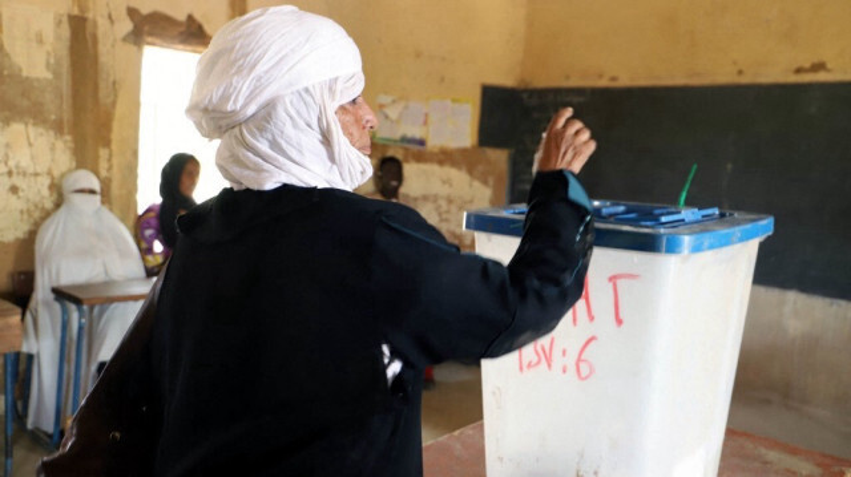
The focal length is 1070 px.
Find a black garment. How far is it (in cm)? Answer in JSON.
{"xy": [173, 197], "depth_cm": 460.4}
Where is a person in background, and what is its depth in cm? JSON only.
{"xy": [65, 265], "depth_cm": 432.8}
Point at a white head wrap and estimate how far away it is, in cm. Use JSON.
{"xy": [279, 101], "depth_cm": 216.5}
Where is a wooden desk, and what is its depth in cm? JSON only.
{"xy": [83, 303], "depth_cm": 401.6}
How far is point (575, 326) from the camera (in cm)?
236.7
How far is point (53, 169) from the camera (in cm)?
445.8
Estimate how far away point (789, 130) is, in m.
5.016
